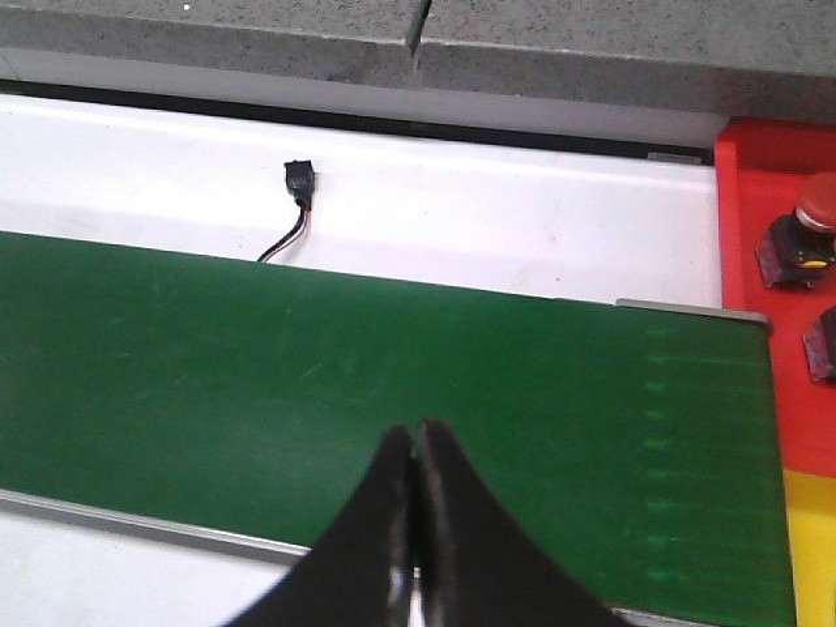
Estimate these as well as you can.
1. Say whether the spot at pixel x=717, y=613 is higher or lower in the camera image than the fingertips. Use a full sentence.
The spot at pixel x=717, y=613 is lower in the camera image.
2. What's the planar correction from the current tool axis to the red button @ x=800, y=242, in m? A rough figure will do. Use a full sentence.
The alignment correction needed for the red button @ x=800, y=242 in gripper coordinates is 0.22 meters to the right and 0.03 meters down.
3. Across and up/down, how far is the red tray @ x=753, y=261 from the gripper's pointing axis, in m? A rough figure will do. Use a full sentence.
Aligning the claw with the red tray @ x=753, y=261 in the gripper frame takes 0.22 meters to the right and 0.06 meters down.
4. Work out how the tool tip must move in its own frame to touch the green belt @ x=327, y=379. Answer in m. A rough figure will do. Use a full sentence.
Using the gripper's own axes, the move from the fingertips to the green belt @ x=327, y=379 is 0.05 meters to the left, 0.09 meters down and 0.20 meters forward.
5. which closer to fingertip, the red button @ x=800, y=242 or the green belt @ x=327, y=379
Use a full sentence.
Relative to the fingertips, the closer of the red button @ x=800, y=242 and the green belt @ x=327, y=379 is the green belt.
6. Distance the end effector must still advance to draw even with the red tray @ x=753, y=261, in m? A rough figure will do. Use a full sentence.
Along the tool axis, the red tray @ x=753, y=261 sits beyond the tool tip by 0.31 meters.
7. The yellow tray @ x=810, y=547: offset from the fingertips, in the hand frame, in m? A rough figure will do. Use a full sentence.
To bring the fingertips to the yellow tray @ x=810, y=547, the gripper must move 0.20 meters to the right, 0.17 meters down and 0.18 meters forward.
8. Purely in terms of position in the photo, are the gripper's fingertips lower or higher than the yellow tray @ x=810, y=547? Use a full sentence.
In the photo, the gripper's fingertips appear higher than the yellow tray @ x=810, y=547.
